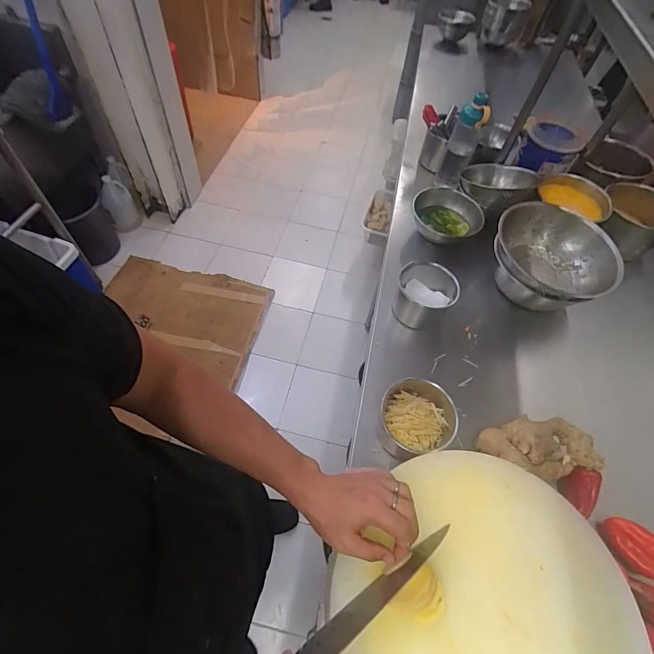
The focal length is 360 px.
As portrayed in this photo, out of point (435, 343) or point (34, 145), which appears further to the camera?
point (34, 145)

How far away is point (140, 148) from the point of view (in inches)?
64.99

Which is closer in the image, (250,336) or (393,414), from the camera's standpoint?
(393,414)

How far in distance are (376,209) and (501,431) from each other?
143.2 cm

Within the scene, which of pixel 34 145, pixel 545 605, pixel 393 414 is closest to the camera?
pixel 545 605

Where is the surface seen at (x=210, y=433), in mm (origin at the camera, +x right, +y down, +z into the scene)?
(-134, 122, 418)

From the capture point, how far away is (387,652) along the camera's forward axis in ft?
1.279

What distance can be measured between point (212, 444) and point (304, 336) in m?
1.353

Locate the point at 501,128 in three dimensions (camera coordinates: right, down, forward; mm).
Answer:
(538, -612, 1116)

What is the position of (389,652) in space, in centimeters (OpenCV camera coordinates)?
(6.7, 35.0, 39.0)

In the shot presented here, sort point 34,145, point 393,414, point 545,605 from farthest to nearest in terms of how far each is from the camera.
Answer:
point 34,145 > point 393,414 > point 545,605

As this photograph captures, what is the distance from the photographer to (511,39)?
1.623 m

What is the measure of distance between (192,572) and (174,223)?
6.412ft

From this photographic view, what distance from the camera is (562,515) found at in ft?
1.569

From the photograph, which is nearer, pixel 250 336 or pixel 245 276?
pixel 250 336

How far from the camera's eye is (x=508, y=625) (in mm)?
409

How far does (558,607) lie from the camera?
42.3 cm

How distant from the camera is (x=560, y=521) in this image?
18.68 inches

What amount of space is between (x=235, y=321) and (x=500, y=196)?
1.201 meters

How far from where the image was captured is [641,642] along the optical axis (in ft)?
1.336

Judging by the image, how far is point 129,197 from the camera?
1.816 m

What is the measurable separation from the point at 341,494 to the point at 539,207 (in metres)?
0.757

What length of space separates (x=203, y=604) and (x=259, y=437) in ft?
0.527
